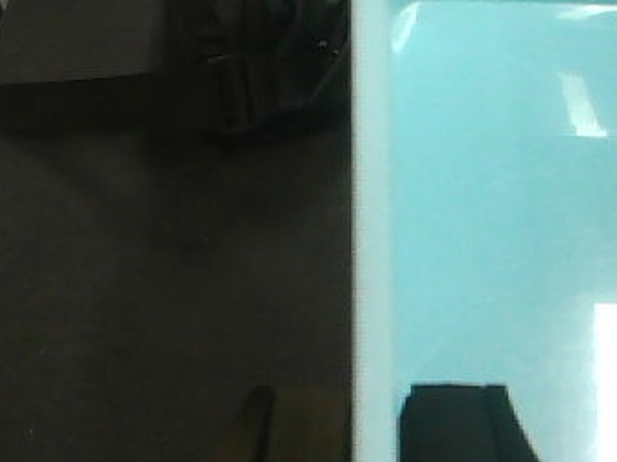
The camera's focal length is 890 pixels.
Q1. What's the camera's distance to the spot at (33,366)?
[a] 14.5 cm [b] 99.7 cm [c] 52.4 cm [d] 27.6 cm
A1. c

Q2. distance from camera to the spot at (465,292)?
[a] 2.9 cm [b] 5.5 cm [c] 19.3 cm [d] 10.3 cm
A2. c

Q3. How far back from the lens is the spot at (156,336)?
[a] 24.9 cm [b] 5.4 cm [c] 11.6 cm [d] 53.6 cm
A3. d

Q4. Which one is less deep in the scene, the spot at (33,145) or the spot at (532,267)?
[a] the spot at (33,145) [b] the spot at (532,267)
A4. b

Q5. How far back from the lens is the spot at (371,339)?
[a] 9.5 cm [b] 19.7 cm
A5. a

